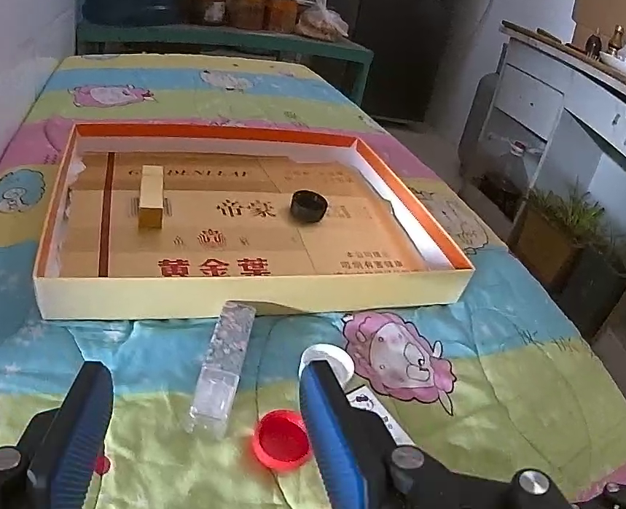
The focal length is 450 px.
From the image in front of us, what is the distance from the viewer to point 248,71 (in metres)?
0.76

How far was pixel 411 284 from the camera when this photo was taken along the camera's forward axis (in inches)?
12.09

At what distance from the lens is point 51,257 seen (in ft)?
0.80

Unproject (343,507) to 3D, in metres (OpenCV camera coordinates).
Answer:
(0.009, 0.052, 0.082)

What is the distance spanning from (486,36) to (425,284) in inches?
90.69

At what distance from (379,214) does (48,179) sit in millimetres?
305

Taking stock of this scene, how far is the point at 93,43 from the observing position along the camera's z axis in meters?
0.95

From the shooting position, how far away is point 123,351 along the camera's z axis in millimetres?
225

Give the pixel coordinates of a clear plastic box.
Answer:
(226,366)

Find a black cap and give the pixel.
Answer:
(310, 206)

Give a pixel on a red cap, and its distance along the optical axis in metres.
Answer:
[282,440], 0.209 metres

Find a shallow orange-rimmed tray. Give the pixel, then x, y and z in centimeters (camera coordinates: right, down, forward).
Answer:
[361, 294], at (3.2, 2.7, 29.6)

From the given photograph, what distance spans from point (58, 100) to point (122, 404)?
476 mm

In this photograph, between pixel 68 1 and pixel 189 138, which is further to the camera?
pixel 68 1

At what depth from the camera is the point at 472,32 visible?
215.9 centimetres

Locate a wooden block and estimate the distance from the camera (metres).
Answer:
(151, 198), 0.310 metres

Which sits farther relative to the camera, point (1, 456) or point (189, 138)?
point (189, 138)

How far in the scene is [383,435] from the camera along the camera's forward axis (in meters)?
0.09

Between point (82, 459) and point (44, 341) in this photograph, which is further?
point (44, 341)

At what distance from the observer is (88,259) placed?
274mm

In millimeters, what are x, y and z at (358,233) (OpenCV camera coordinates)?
(39, -17, 381)

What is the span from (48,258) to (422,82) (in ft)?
7.94
